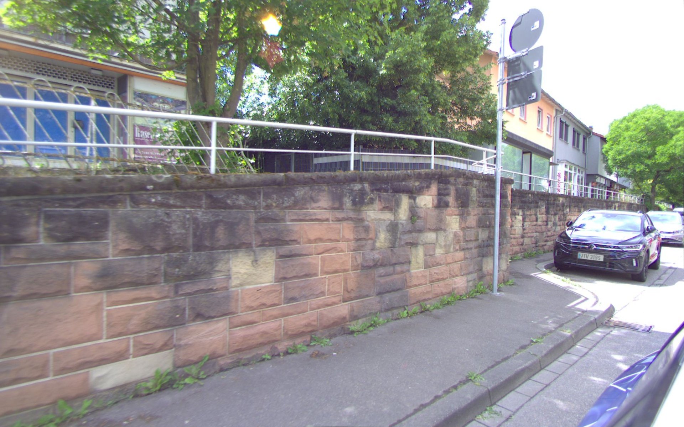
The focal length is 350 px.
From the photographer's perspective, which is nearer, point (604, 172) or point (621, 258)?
point (621, 258)

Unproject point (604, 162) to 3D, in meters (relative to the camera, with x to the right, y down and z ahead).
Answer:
(23.04, -3.88, 30.50)

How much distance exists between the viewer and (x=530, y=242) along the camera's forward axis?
33.3ft

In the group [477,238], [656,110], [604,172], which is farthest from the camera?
[604,172]

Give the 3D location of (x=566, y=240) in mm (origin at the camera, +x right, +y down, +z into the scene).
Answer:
(5611, 729, 8673)

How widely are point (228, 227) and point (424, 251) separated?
8.85 feet

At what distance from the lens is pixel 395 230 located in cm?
411

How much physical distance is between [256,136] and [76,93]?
354 inches

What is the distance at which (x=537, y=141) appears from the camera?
20716 mm

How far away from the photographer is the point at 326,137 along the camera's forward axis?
12.8m

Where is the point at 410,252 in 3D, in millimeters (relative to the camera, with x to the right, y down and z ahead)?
(901, 505, 4354)

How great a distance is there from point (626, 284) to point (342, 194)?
7026mm

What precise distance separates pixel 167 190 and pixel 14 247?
2.89ft

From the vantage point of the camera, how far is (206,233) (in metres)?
2.67

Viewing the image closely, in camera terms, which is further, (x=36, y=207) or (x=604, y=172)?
(x=604, y=172)

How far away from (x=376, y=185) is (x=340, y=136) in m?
8.53

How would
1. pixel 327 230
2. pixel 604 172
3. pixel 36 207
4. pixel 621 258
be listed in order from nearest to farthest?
pixel 36 207 < pixel 327 230 < pixel 621 258 < pixel 604 172

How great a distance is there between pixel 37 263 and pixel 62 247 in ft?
0.47

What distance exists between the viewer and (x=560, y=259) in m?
8.61

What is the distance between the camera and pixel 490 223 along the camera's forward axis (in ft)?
18.9

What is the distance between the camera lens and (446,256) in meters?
4.87

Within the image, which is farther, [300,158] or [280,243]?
[300,158]

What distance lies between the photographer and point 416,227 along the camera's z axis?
4.44 m
